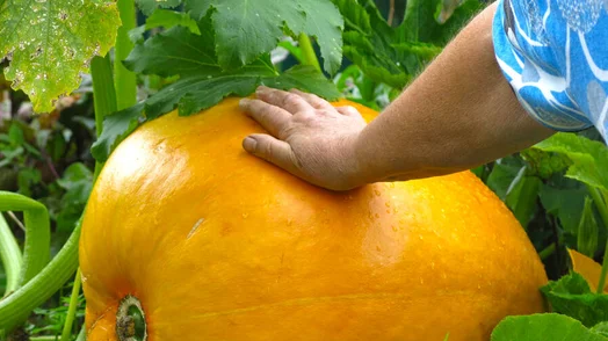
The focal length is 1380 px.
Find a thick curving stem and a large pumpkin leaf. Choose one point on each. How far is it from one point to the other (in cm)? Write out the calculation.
Thick curving stem: pixel (19, 298), depth ≈ 186.1 cm
Large pumpkin leaf: pixel (208, 73), depth ≈ 180.4 cm
Offset in the image plane ≈ 39.3 cm
Depth offset = 186.1 − 180.4 = 5.7 cm
Distance = √(offset in the image plane² + depth offset²) = √(39.3² + 5.7²) = 39.7 cm
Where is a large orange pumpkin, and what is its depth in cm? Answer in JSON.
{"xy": [296, 291], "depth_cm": 159.5}
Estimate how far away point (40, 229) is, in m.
1.996
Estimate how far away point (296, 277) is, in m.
1.597
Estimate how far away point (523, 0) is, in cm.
130.4
